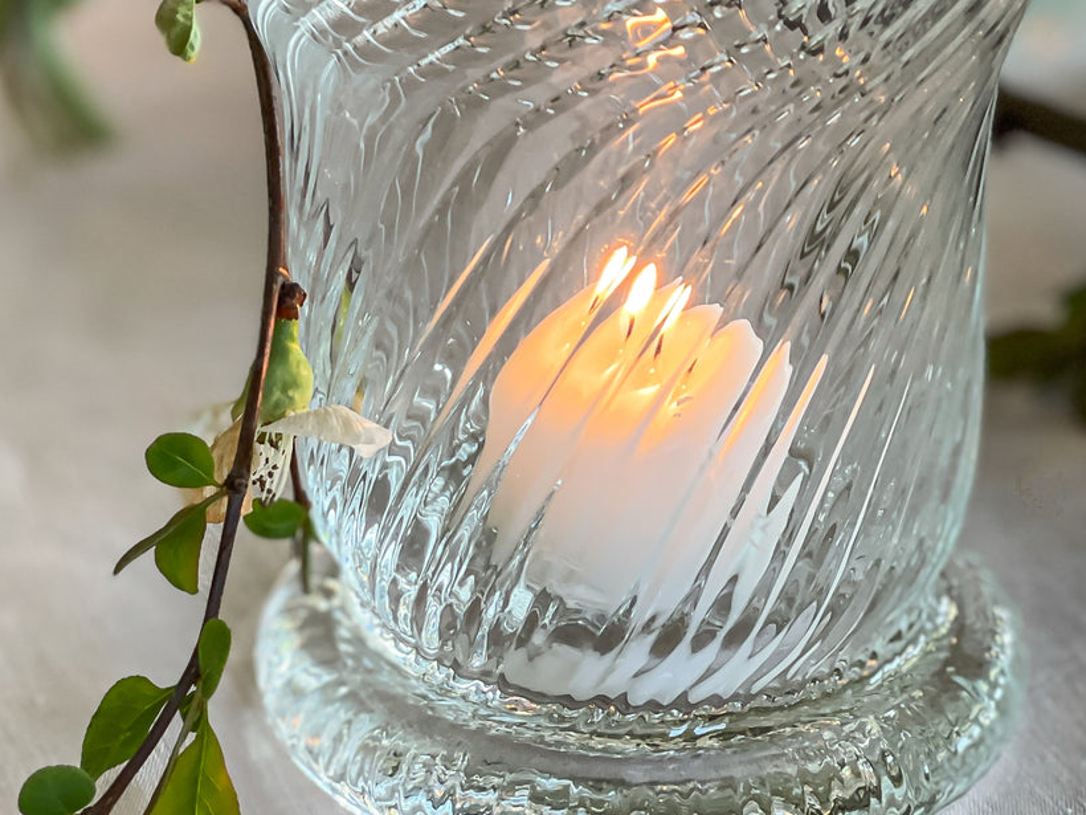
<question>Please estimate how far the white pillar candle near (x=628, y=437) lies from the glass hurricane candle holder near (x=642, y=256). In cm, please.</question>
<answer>Best guess: 2.1cm.</answer>
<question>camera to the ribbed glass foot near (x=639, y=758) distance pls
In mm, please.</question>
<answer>Depth: 327mm.</answer>
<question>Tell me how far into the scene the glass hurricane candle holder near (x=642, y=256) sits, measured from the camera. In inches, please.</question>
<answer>12.2in.</answer>
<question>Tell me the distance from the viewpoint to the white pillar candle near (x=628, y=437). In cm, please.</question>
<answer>The camera is 31.5cm from the white pillar candle near (x=628, y=437).</answer>
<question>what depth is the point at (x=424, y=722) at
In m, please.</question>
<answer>Maybe 0.334m.</answer>
